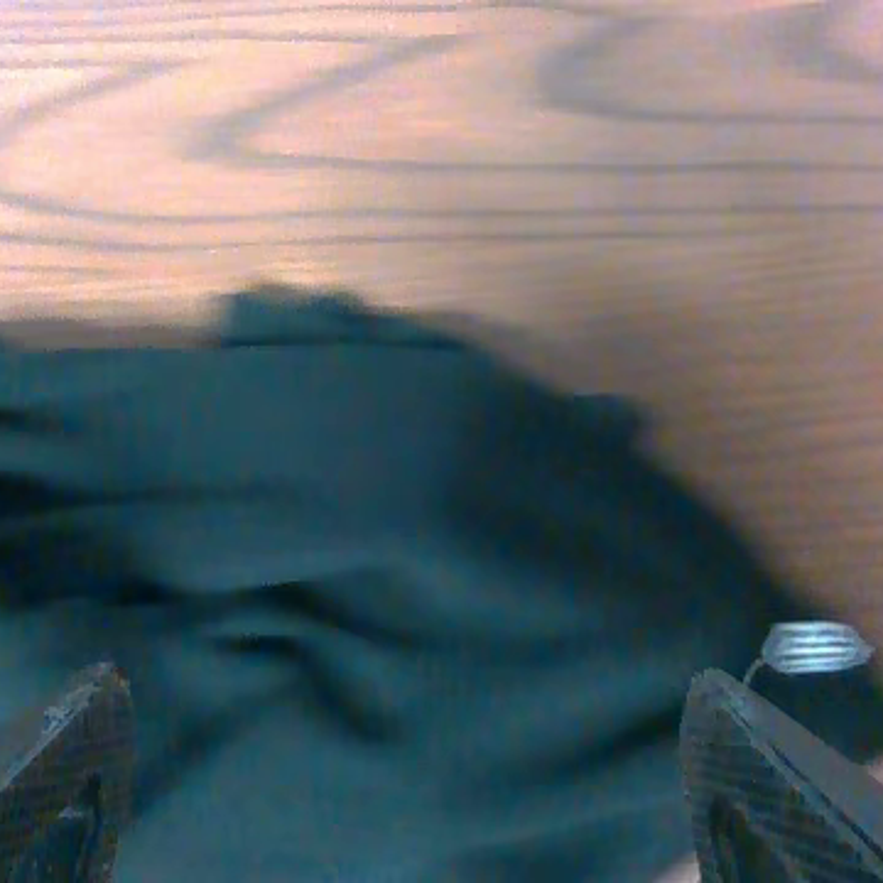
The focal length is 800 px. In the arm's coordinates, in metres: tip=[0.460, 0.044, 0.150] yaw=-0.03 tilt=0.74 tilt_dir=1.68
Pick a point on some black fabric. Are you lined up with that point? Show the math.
Black fabric: at (408, 597)
Going straight down, the gripper lands at: (473, 706)
Gap right in the picture ≈ -0.020 m
Gap up in the picture ≈ 0.034 m
Picture right, in the arm's axes = (cos(yaw), sin(yaw)) = (cos(-0.03), sin(-0.03)) = (1.000, -0.030)
Picture up, in the arm's axes = (-sin(yaw), cos(yaw)) = (0.030, 1.000)
Move = gap right × picture right + gap up × picture up = -0.020 × (1.000, -0.030) + 0.034 × (0.030, 1.000) = (-0.019, 0.035) m
Target = tip + move = (0.460, 0.044) + (-0.019, 0.035) = (0.441, 0.079) m
Distance to move = √((-0.019)² + 0.035²) = 0.040 m
Lined up (within 0.02 m)? 0.040 ≥ 0.02, so no
